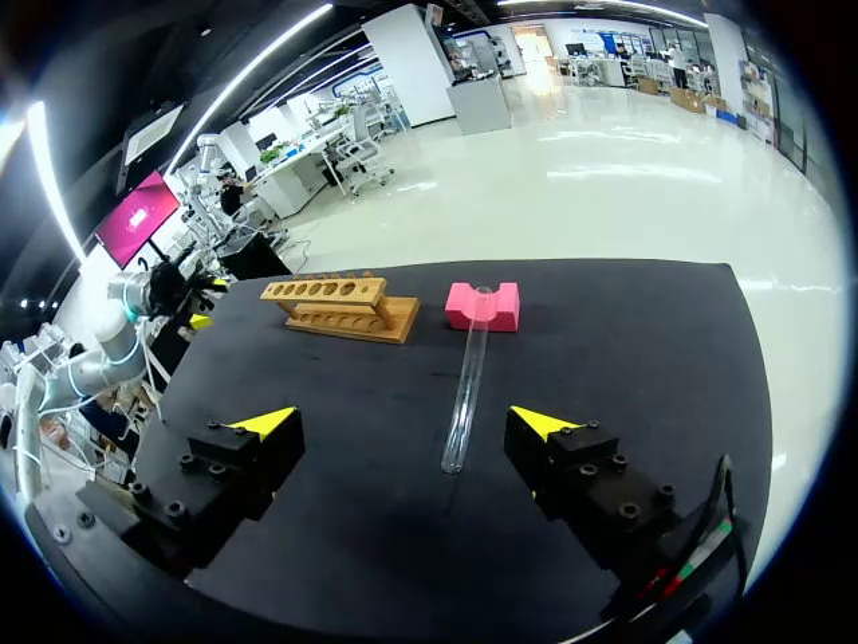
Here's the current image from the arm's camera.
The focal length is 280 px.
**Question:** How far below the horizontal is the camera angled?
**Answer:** 48°

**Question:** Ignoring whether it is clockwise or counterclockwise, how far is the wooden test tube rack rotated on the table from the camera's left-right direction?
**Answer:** 13°

